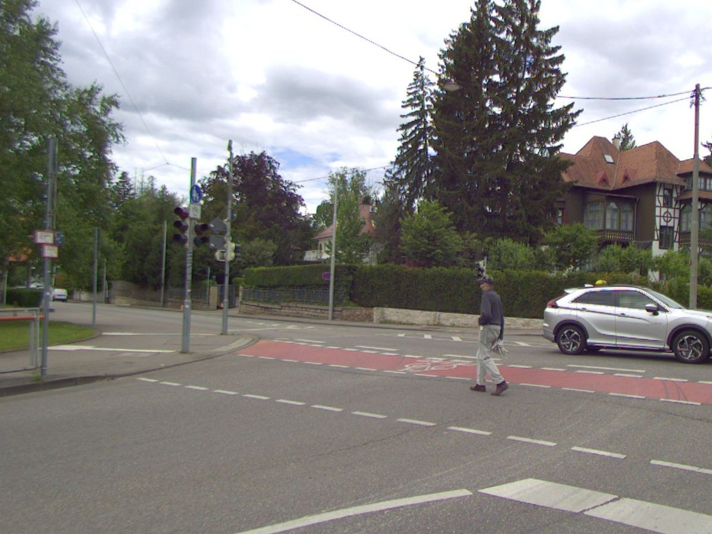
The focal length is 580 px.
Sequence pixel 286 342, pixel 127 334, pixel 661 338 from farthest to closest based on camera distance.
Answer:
pixel 127 334, pixel 286 342, pixel 661 338

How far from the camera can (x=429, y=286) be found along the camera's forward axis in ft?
103

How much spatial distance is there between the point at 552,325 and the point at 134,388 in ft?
30.7

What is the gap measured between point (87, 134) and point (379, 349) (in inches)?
576

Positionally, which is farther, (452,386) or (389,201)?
(389,201)

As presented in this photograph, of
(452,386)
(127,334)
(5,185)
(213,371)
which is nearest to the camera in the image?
(452,386)

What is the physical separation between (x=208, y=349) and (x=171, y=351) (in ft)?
2.82

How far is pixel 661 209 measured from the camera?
48325 mm

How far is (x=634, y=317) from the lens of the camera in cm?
1241

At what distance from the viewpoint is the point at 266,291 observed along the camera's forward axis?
4178 centimetres

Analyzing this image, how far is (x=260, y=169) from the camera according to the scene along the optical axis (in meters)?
82.2

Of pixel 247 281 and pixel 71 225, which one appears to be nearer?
pixel 71 225

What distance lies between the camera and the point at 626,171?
5124 centimetres

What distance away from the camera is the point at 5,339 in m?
14.1

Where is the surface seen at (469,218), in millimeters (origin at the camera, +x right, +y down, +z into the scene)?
(7995, -3291, 40338)

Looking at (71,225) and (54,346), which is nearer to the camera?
(54,346)

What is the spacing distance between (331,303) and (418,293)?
610 cm

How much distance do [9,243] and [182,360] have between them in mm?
10557

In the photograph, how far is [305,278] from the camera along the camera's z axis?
37.6 meters

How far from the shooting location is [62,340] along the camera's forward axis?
48.3ft

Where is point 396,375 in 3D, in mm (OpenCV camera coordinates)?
(685, 1736, 9629)

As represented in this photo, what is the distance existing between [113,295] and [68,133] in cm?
6280

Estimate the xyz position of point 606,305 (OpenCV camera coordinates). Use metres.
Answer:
(5.80, 0.84, 12.88)
